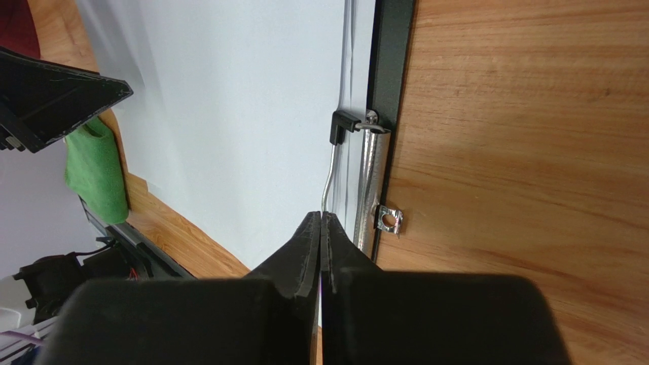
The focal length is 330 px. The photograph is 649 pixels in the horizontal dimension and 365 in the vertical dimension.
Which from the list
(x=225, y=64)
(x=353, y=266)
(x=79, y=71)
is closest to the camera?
(x=353, y=266)

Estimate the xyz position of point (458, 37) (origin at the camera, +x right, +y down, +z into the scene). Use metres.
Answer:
(0.047, -0.049, 0.110)

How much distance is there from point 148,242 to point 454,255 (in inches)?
18.61

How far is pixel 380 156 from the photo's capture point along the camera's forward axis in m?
0.142

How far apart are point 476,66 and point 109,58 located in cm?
35.8

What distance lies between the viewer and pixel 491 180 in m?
0.119

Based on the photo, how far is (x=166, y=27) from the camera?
0.779 feet

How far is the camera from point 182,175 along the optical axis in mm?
311

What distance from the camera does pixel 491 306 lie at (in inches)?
1.25

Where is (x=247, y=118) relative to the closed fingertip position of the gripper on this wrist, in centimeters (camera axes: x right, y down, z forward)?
(-4.5, -5.7, 5.8)

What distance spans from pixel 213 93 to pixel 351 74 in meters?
0.120

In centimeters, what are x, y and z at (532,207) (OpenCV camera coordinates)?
(7.4, 0.9, 11.3)

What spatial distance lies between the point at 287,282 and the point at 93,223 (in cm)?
83.3

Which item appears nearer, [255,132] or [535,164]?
[535,164]

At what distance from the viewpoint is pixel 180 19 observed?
0.721 feet

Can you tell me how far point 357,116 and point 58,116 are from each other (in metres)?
0.245

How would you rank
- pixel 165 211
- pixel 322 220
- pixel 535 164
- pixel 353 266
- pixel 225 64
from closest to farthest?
pixel 353 266, pixel 535 164, pixel 322 220, pixel 225 64, pixel 165 211

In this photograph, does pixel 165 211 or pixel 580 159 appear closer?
pixel 580 159

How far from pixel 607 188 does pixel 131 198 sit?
1.714 ft

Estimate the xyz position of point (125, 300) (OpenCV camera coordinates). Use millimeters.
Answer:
(-19, 12, 32)

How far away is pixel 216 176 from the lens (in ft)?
0.869

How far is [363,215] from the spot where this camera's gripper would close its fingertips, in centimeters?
2.2

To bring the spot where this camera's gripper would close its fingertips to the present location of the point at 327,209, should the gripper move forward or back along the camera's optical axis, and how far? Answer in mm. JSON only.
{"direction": "forward", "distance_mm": 36}

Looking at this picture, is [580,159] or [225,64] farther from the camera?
[225,64]

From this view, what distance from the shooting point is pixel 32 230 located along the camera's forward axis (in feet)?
2.204

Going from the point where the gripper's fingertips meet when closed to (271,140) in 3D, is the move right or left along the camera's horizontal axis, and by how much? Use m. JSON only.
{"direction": "left", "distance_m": 0.029}

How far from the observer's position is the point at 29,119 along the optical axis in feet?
0.785
